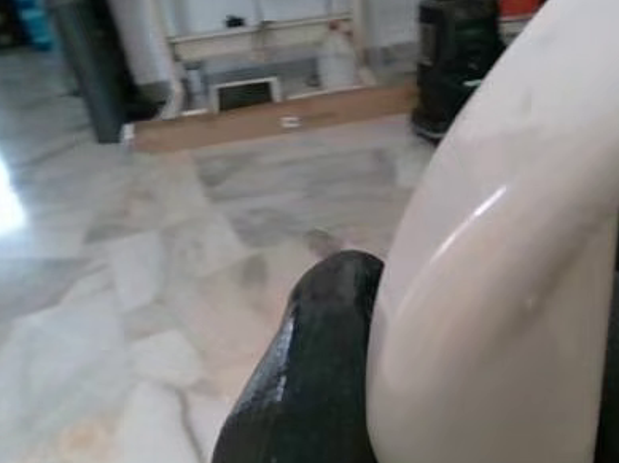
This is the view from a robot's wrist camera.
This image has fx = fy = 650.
Can you tell how far pixel (x=136, y=460) is from the camera, in centimeters? Leave out the unit.
97
Based on this photo, what's the distance between pixel (x=29, y=416) and pixel (x=377, y=414), in centimeters? Leave out the unit.
117
Give the 3D distance separating pixel (x=580, y=50) and pixel (x=545, y=462). [centimeters] Leave out the unit.
5
Please estimate how far pixel (x=69, y=435) lies from pixel (x=136, y=460). [centimeters] Leave out the unit.
14
Pixel (x=545, y=462) is how far from the camera, in centimeters? Leave out the unit.
6
